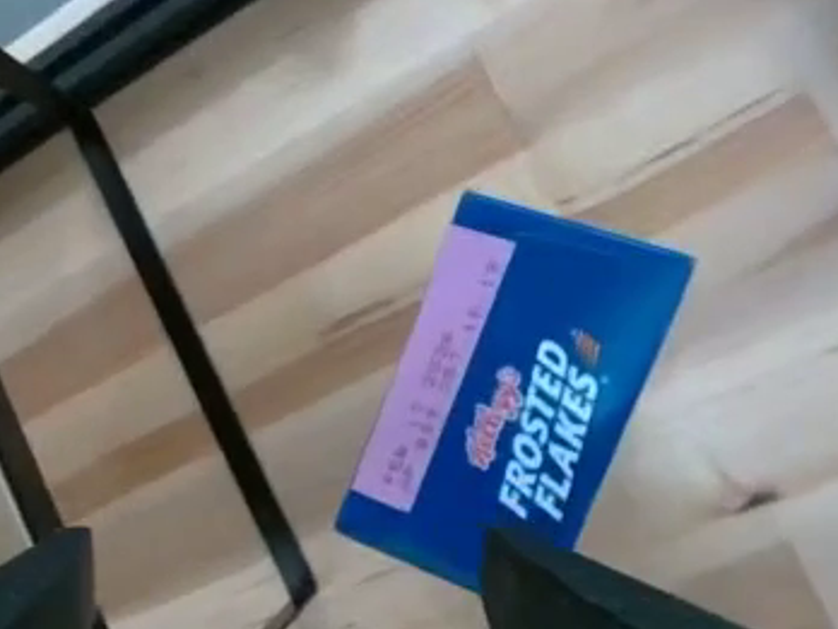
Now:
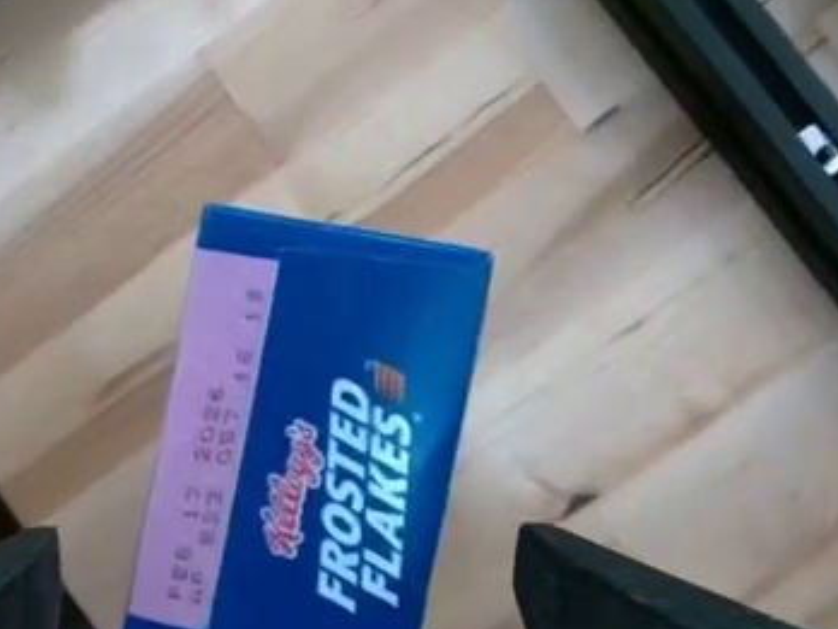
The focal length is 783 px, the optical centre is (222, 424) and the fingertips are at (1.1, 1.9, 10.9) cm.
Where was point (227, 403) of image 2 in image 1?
[454, 346]
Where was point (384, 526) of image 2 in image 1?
[561, 458]
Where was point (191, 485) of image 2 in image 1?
[416, 402]
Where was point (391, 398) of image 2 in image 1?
[586, 361]
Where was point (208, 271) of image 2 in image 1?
[457, 243]
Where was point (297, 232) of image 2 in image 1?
[533, 221]
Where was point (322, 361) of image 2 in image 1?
[536, 324]
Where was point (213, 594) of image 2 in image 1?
[418, 485]
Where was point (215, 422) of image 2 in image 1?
[442, 359]
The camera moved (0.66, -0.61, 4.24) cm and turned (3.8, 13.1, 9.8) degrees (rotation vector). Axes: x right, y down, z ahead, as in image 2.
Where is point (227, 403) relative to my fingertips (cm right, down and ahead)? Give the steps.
In image 1: (454, 346)
Lens distortion: small
Corrected for the turn = (454, 346) rotated by (-3.8, -13.1, -9.8) degrees = (257, 378)
Parallax in x = 257 - 227 = 30 px
Pixels from centre = 257 - 222 = 35 px
Depth = (focal length × move right - pixels from centre × move ahead) / parallax = (783 × 0.66 - 35 × 4.24) / 30 = (516.78 - 148.4) / 30 = 368.38 / 30 = 12.3 cm
Right of the camera = (x - centre x) × depth / focal length = (227 - 222) × 12.3 / 783 = 0.1 cm
Down from the camera = (y - centre y) × depth / focal length = (403 - 424) × 12.3 / 783 = -0.3 cm
From the fingertips = (right, down, depth) - fingertips = (0.1, -0.3, 12.3) - (1.1, 1.9, 10.9) = (-1.0, -2.2, 1.4) cm
Between the fingers? no
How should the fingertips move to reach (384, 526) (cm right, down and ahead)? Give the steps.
In image 1: (561, 458)
Lens distortion: small
Corrected for the turn = (561, 458) rotated by (-3.8, -13.1, -9.8) degrees = (371, 466)
Parallax in y = 466 - 526 = -60 px
Pixels from centre = 466 - 424 = 42 px
Depth = (focal length × move down - pixels from centre × move ahead) / parallax = (783 × (-0.61) - 42 × 4.24) / (-60) = (-477.63 - 178.08) / (-60) = -655.71 / (-60) = 10.9 cm
Right of the camera = (x - centre x) × depth / focal length = (384 - 222) × 10.9 / 783 = 2.3 cm
Down from the camera = (y - centre y) × depth / focal length = (526 - 424) × 10.9 / 783 = 1.4 cm
From the fingertips = (right, down, depth) - fingertips = (2.3, 1.4, 10.9) - (1.1, 1.9, 10.9) = (1.2, -0.5, 0.0) cm
Between the fingers? yes
